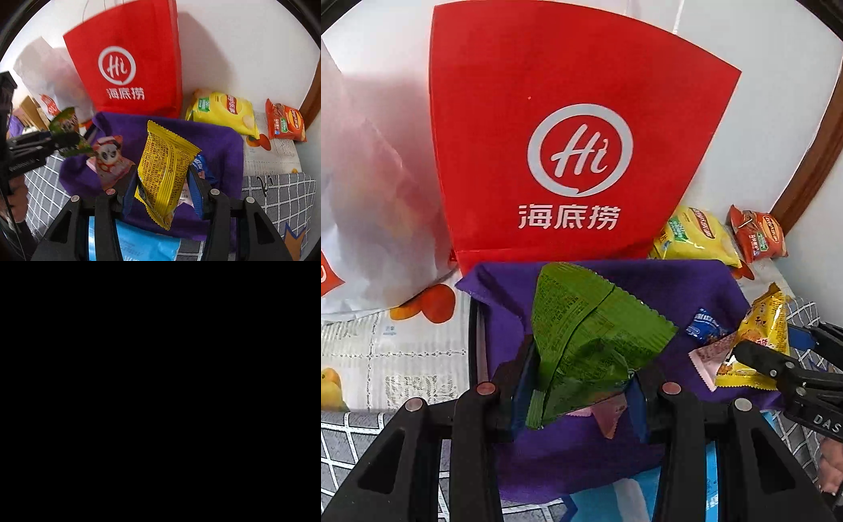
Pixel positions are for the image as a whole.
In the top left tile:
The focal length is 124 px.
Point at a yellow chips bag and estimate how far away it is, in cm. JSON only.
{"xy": [224, 112], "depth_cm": 25.1}
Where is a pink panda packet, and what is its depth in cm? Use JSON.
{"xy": [110, 162], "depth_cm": 18.7}
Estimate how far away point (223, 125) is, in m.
0.247
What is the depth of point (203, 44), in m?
0.214
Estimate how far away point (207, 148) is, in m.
0.237
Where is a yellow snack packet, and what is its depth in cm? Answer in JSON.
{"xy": [166, 170], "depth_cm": 9.0}
